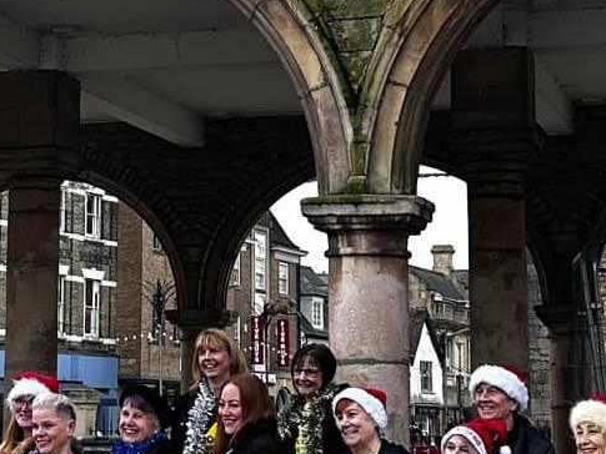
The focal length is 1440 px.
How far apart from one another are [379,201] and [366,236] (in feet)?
0.74

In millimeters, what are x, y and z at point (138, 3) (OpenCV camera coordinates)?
(-1403, -1892, 12278)

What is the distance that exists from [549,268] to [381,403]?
34.3 ft

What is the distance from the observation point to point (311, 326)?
57.1 m

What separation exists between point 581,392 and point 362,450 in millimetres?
8428

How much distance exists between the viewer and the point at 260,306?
5045cm

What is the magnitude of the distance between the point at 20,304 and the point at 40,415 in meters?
7.14

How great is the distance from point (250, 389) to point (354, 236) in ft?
10.4

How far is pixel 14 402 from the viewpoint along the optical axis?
19.4ft

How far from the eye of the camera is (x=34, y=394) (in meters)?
5.90

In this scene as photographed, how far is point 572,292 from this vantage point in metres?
15.9

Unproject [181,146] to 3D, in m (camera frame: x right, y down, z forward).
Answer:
(-1.42, -0.93, 16.83)

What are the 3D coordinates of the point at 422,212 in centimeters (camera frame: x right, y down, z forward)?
(71, -8, 883)

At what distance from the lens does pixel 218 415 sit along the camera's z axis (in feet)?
19.3

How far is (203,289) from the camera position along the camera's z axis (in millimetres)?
16596

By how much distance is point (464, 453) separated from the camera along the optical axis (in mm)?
5479

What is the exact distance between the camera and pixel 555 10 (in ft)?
41.2

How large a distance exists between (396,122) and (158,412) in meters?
3.36
